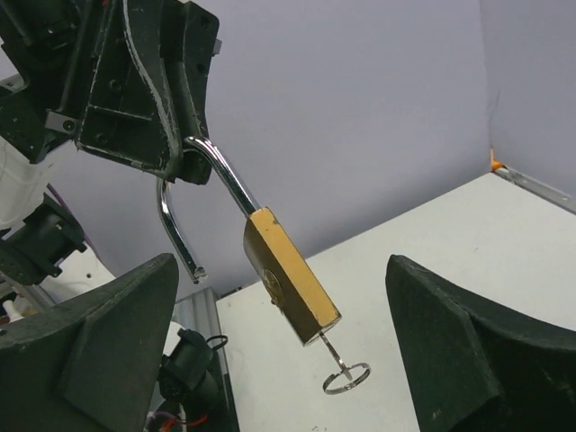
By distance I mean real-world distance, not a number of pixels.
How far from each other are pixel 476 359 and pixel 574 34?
2.459 feet

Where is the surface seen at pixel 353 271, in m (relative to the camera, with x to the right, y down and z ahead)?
(0.132, 0.112, 0.791)

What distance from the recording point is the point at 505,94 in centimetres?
81.4

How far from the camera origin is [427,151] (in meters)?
0.892

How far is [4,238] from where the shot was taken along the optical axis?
46.7 cm

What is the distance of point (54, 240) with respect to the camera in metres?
0.495

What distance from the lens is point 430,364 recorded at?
4.13 inches

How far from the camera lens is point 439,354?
9.8cm

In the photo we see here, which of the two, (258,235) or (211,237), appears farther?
(211,237)

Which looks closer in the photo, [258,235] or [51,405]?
[51,405]

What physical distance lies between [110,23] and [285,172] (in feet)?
2.032

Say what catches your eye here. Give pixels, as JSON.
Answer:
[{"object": "shackle", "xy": [233, 183]}]

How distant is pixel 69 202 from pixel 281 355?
18.73 inches

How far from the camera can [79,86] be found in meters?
0.214

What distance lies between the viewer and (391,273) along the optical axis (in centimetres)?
14.1

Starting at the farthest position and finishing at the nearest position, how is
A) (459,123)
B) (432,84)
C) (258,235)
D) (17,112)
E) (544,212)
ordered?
(459,123)
(432,84)
(544,212)
(17,112)
(258,235)

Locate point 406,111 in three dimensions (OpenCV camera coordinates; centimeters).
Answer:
(25.2, -22.3, 82.9)

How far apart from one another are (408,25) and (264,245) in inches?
29.60
